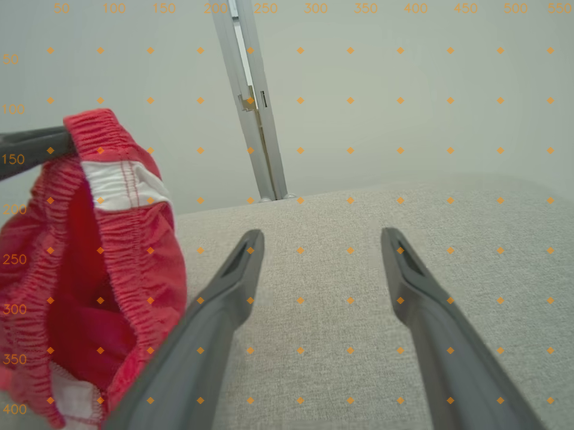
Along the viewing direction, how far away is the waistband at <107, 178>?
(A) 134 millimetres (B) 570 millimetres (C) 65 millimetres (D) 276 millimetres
(A)
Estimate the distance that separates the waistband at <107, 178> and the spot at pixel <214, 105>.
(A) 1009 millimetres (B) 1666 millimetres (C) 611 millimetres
(C)
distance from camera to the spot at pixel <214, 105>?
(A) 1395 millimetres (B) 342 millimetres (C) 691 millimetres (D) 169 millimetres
(C)
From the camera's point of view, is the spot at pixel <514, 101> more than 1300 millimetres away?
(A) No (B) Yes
(A)
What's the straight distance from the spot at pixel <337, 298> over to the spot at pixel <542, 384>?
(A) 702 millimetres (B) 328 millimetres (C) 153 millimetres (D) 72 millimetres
(C)
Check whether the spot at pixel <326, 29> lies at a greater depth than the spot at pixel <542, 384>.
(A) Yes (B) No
(A)
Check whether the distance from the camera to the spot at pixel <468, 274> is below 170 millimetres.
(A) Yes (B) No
(B)
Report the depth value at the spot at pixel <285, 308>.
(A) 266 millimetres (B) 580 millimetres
(A)
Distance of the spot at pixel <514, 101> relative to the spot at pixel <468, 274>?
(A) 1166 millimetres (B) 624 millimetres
(B)
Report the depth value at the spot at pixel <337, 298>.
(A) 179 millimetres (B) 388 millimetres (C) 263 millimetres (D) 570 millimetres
(C)
